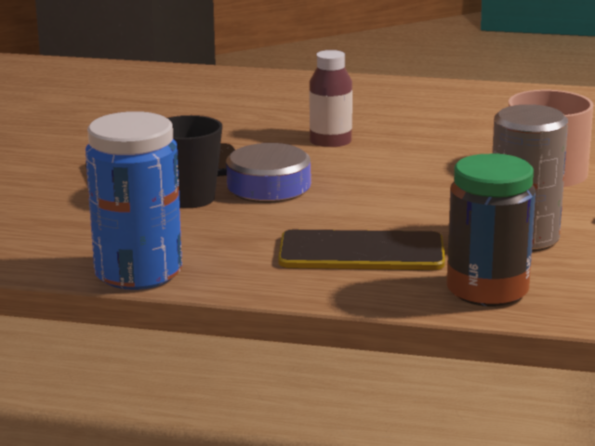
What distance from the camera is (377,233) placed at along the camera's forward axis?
4.296 ft

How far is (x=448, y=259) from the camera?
1.199 meters

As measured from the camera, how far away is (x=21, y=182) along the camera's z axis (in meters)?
1.457

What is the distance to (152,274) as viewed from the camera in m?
1.216

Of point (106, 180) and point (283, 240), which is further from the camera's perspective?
point (283, 240)

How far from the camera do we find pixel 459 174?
3.803 feet

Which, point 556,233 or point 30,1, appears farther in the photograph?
point 30,1

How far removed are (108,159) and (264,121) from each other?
0.470 metres

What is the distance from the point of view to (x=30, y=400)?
2.336 meters

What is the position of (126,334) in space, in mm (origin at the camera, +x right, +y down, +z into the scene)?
(-308, 200, 2546)

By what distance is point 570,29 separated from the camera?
4281 millimetres

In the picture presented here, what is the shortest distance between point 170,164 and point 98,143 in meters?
0.064

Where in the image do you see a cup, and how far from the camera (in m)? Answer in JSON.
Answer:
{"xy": [196, 158], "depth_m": 1.362}

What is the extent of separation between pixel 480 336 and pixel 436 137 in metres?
0.460

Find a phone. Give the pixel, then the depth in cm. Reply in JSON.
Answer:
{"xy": [362, 250], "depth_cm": 127.6}

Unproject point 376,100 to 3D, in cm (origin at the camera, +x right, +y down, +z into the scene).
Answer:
(9.5, -14.6, 168.9)

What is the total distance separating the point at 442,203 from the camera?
4.576ft

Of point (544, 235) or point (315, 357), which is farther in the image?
point (315, 357)

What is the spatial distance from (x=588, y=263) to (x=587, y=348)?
14.8cm
